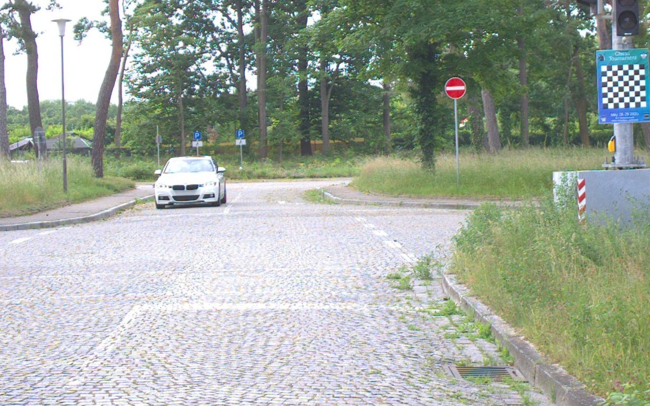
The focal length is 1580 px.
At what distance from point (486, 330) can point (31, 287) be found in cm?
675

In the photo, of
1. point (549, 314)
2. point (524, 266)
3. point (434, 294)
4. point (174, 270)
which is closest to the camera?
point (549, 314)

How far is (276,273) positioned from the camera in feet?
61.4

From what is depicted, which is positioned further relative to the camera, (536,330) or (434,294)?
(434,294)

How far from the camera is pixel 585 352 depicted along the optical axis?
10.6 metres

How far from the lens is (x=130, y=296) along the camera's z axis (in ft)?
53.4

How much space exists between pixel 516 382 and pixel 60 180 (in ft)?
119

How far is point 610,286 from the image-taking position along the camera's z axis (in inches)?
462

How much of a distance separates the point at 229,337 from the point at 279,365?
5.64 feet

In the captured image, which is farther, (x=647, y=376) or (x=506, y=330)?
(x=506, y=330)

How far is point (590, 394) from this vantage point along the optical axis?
376 inches

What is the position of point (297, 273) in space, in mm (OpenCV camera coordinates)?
(-330, 829, 18751)

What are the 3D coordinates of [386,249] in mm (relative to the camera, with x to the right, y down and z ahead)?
(884, 665, 22716)

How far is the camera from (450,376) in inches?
433

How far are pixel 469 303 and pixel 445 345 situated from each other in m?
2.52

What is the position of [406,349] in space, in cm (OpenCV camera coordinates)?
(62, 111, 1205)

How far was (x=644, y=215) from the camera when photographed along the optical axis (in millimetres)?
14701

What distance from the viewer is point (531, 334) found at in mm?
12369

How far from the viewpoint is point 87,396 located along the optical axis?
965 cm

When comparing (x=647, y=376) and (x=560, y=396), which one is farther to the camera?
(x=560, y=396)

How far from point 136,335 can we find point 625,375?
15.6 feet

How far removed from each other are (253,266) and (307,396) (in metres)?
10.1

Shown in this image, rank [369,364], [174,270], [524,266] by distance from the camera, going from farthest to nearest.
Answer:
[174,270] > [524,266] > [369,364]
